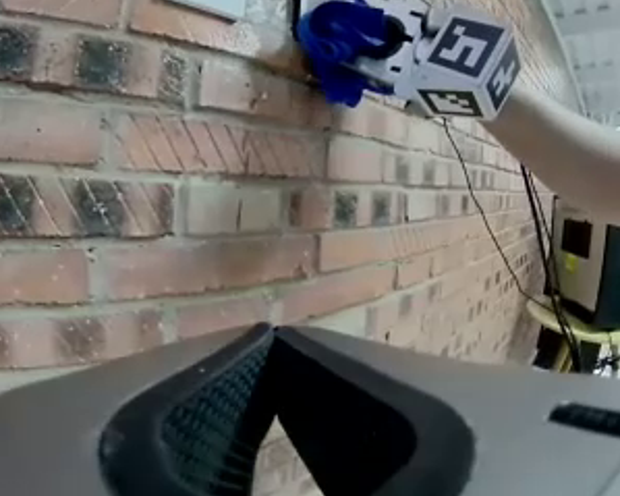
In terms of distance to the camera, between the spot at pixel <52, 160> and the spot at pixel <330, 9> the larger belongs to the spot at pixel <330, 9>.
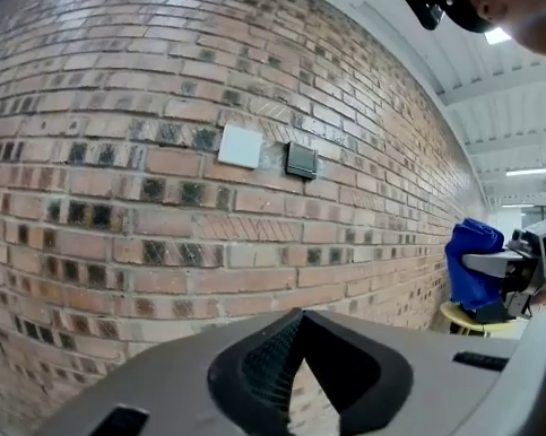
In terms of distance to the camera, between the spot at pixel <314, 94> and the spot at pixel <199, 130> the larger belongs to the spot at pixel <314, 94>.
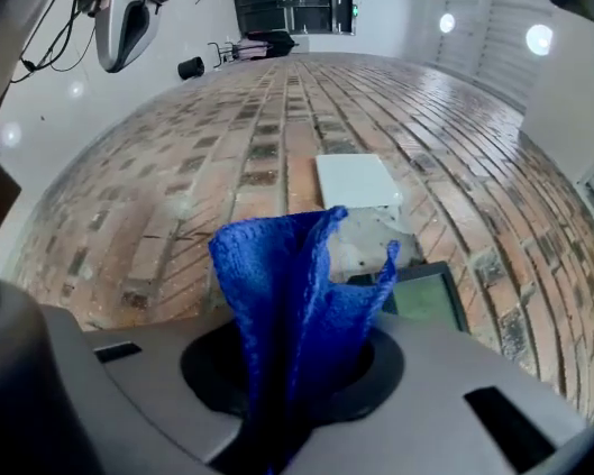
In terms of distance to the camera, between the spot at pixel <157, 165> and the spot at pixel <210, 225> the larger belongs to the spot at pixel <157, 165>.
